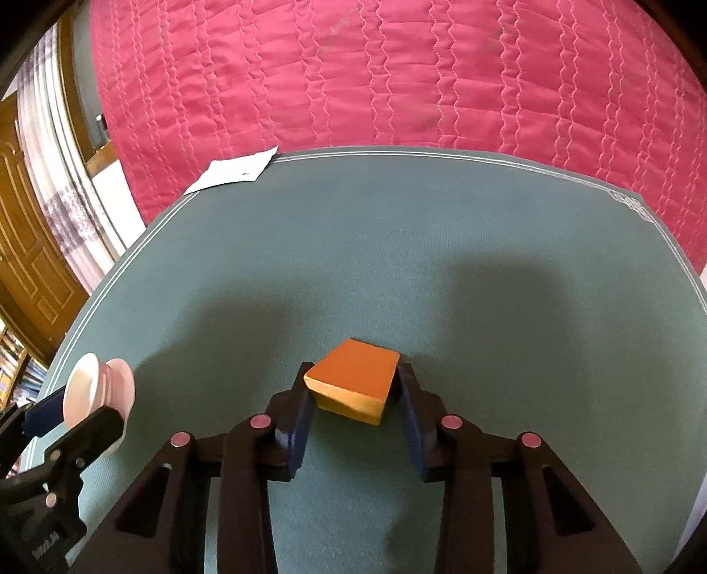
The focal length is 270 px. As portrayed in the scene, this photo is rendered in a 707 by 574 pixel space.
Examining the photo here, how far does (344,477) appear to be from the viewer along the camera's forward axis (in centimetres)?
10.2

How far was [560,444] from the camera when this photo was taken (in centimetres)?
9.1

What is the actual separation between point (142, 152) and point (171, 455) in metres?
0.743

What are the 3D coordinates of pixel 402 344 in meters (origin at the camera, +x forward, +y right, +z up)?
(0.144, 0.026, -0.023)

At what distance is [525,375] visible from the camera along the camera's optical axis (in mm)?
120

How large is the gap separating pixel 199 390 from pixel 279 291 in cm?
8.5

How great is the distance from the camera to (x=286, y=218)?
0.802 feet

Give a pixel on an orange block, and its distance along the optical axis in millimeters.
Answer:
(354,380), 103 millimeters

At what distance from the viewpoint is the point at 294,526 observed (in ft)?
0.285

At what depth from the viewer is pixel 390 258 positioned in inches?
7.45

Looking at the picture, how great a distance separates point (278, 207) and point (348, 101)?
0.231 meters

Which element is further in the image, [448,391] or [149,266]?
[149,266]

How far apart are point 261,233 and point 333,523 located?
0.743 feet

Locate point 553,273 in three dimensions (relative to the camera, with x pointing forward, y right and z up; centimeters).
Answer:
(16.2, 14.6, 2.0)

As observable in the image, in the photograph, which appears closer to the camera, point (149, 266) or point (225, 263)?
point (225, 263)

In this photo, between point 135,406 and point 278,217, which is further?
point 278,217

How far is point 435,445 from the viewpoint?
0.235 ft

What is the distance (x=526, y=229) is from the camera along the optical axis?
19.7 cm

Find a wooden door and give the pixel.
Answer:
(27, 246)

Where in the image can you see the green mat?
(397, 246)
